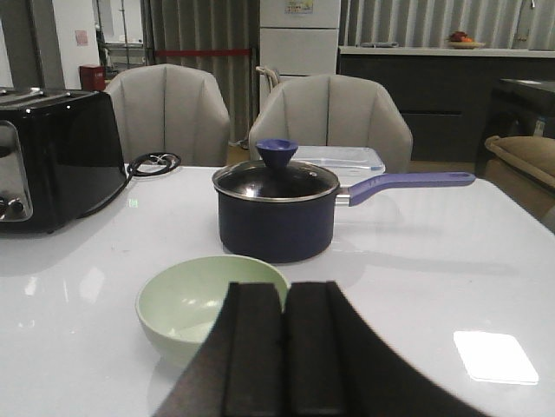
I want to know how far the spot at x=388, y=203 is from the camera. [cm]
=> 75.4 cm
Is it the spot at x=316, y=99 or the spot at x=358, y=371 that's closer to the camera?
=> The spot at x=358, y=371
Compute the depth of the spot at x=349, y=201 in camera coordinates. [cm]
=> 58.7 cm
